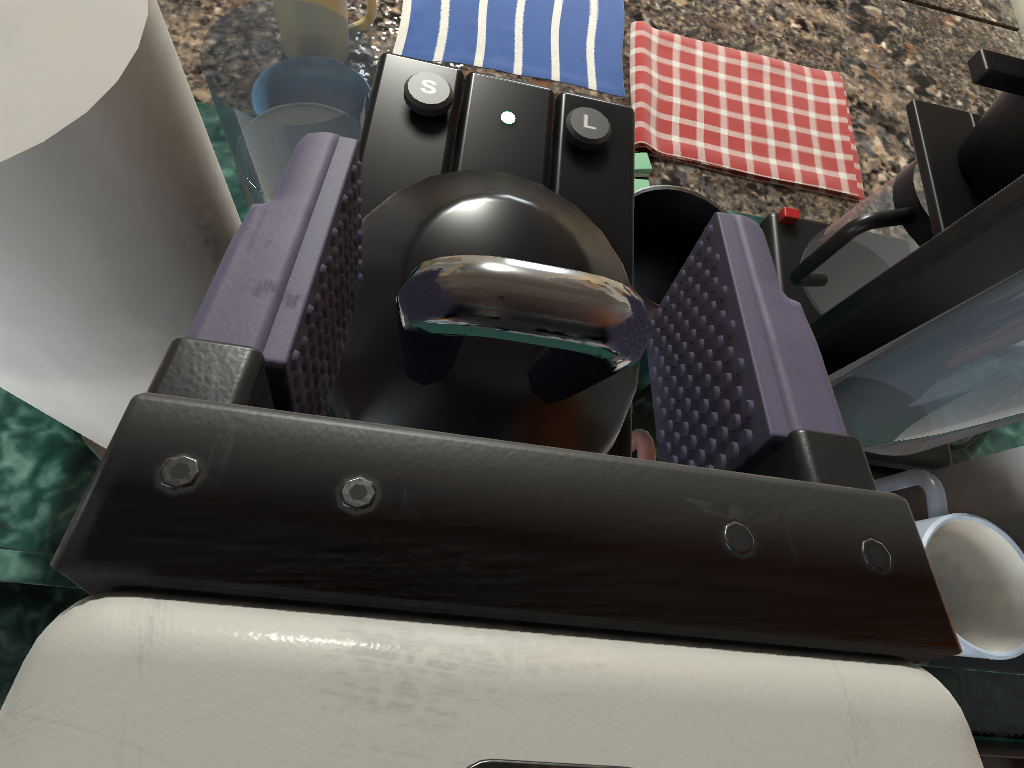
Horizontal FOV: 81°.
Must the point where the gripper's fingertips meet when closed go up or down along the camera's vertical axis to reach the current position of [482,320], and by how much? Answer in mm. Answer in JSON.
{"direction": "down", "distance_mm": 18}

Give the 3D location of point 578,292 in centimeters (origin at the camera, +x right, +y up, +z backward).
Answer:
(1.1, 1.5, -10.1)

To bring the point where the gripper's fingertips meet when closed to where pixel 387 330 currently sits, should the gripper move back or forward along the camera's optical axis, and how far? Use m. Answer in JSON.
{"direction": "forward", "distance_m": 0.044}

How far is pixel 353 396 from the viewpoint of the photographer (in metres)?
0.175

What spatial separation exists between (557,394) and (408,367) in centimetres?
3.9

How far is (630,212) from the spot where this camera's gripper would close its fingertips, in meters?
0.135

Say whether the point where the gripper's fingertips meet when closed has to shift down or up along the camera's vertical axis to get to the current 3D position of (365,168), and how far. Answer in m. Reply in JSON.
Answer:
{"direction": "up", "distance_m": 0.054}

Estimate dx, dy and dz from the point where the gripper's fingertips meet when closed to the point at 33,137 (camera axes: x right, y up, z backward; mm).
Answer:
(-122, 33, -21)

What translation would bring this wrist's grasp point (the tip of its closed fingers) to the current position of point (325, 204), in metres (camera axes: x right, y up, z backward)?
(-0.033, 0.000, 0.032)

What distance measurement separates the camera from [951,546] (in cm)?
39.9

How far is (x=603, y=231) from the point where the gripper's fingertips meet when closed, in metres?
0.122

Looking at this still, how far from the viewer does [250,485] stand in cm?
6.1

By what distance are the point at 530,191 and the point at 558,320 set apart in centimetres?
11.9

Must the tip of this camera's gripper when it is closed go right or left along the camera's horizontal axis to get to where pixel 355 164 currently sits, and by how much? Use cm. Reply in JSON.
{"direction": "left", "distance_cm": 3.1}

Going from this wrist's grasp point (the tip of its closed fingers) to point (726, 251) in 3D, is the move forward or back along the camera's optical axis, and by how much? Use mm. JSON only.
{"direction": "back", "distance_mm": 17}

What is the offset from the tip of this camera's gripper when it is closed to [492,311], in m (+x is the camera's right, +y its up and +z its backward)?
(-0.006, -0.017, 0.029)

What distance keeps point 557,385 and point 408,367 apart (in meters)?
0.038

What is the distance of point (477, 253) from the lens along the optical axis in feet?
0.587

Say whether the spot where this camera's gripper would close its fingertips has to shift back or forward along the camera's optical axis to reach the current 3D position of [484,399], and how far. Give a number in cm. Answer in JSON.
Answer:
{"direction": "forward", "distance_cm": 3.9}

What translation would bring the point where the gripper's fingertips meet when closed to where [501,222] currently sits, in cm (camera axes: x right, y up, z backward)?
(-0.6, 2.1, -5.8)
